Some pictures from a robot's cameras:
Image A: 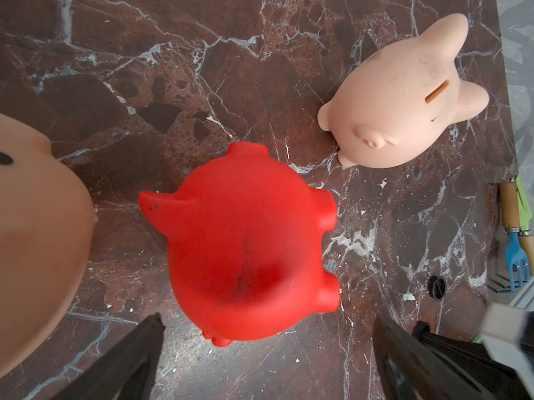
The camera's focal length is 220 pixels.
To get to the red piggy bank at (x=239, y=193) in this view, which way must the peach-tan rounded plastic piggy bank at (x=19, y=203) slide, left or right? Right.
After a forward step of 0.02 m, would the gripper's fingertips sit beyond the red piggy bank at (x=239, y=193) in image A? No.
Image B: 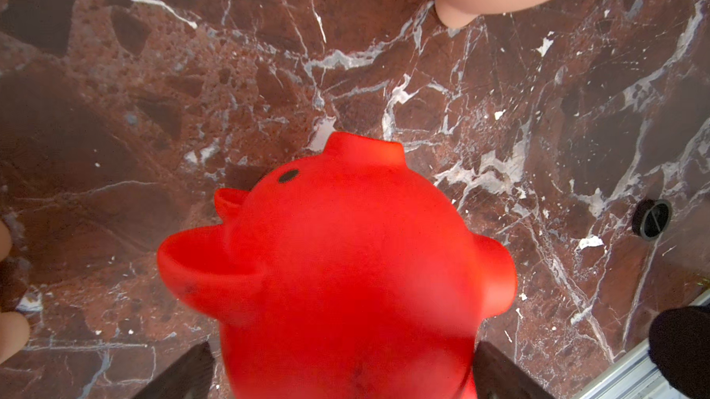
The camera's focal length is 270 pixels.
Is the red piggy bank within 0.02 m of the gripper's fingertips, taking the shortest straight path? No.
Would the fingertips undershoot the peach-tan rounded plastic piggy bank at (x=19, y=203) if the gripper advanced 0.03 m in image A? No.
